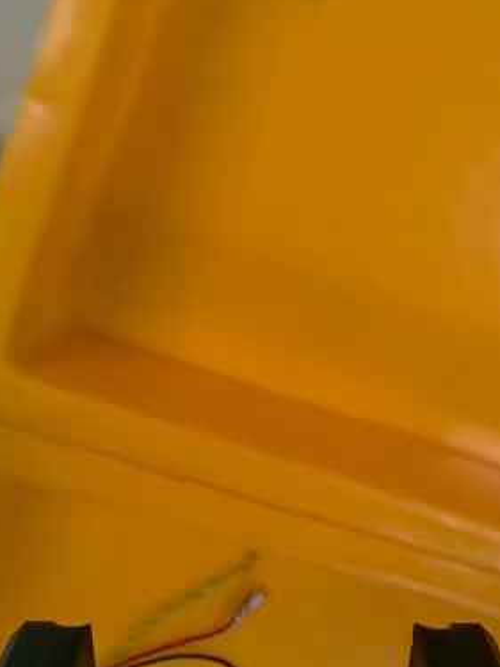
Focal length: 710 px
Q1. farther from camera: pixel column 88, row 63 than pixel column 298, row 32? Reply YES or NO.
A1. NO.

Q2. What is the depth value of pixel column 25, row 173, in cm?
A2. Approximately 19.4 centimetres.

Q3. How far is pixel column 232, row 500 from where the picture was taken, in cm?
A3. Approximately 21.6 centimetres.

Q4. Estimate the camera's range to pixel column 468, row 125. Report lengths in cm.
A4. Approximately 26.3 centimetres.

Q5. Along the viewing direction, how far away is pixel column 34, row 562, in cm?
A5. Approximately 28.2 centimetres.

